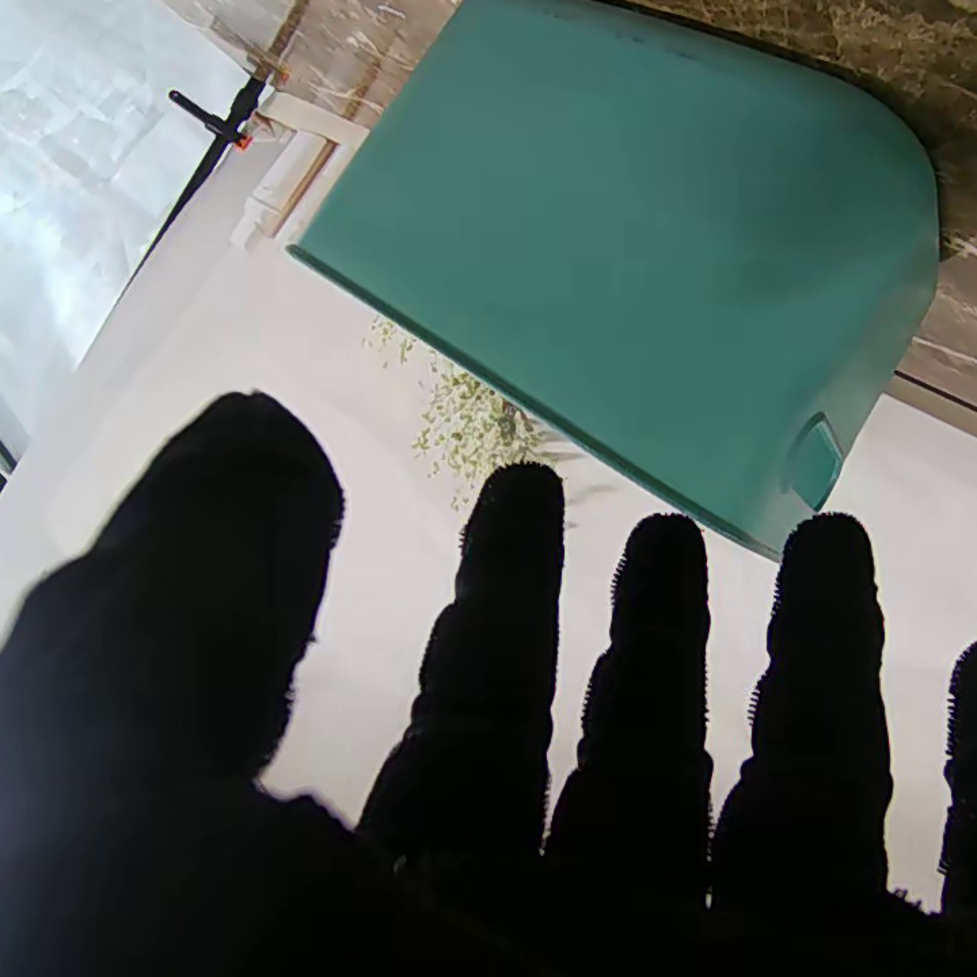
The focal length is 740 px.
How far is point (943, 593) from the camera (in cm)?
52.4
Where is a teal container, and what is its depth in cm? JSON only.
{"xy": [627, 212], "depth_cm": 25.0}
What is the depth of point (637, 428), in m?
0.229
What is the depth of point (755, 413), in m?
0.237
